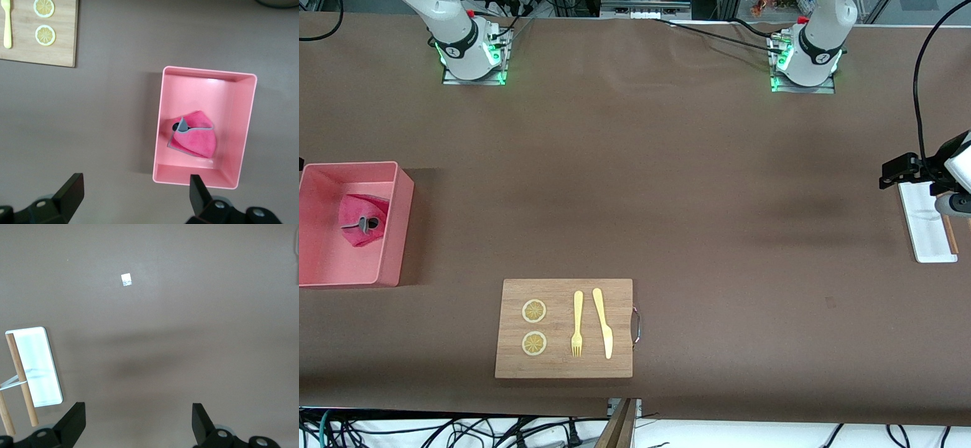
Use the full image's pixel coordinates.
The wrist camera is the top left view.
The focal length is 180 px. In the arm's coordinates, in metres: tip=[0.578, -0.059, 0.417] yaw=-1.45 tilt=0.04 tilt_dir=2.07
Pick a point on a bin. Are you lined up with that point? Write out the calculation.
Bin: at (243, 131)
Going straight down, the gripper lands at: (150, 114)
Offset right in the picture: about 0.259 m
Offset up in the picture: about -0.039 m
Picture right, in the arm's axes = (cos(yaw), sin(yaw)) = (cos(-1.45), sin(-1.45)) = (0.121, -0.993)
Picture up, in the arm's axes = (-sin(yaw), cos(yaw)) = (0.993, 0.121)
Move = offset right * picture right + offset up * picture up = 0.259 * (0.121, -0.993) + (-0.039) * (0.993, 0.121) = (-0.007, -0.262) m
Target = tip + move = (0.578, -0.059) + (-0.007, -0.262) = (0.571, -0.321) m
Distance to move = sqrt((-0.007)^2 + (-0.262)^2) = 0.262 m
Lined up (within 0.02 m)? 0.262 >= 0.02, so no
